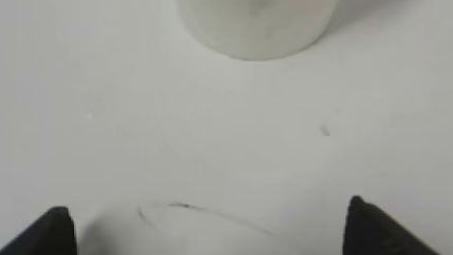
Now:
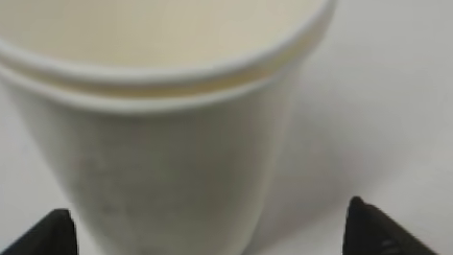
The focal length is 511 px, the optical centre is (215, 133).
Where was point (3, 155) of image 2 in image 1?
out of view
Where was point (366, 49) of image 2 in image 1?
out of view
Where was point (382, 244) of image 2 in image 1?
on the gripper
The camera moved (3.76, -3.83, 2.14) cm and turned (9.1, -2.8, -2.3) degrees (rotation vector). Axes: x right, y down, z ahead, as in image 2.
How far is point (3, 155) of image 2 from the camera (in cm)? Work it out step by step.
In image 1: out of view, so can't triangulate
Estimated depth ≈ 18.0 cm
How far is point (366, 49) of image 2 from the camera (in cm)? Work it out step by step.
In image 1: out of view, so can't triangulate
Estimated depth ≈ 21.4 cm
